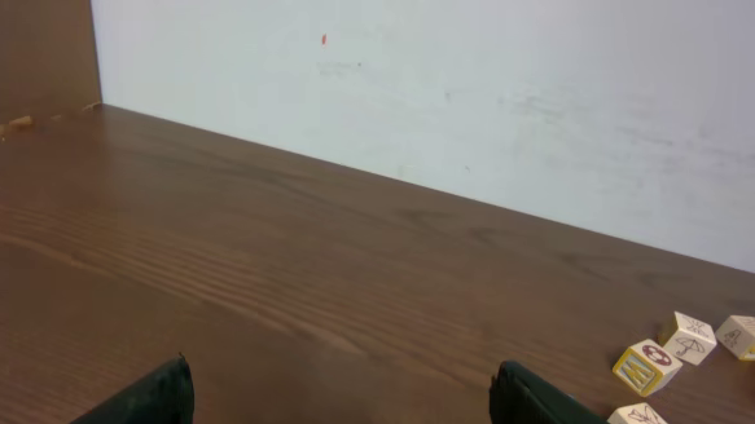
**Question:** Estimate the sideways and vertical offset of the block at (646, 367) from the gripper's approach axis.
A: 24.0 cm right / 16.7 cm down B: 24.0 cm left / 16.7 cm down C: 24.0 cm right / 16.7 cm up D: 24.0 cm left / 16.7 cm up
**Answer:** A

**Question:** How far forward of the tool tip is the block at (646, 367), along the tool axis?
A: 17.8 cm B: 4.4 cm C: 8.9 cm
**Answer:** A

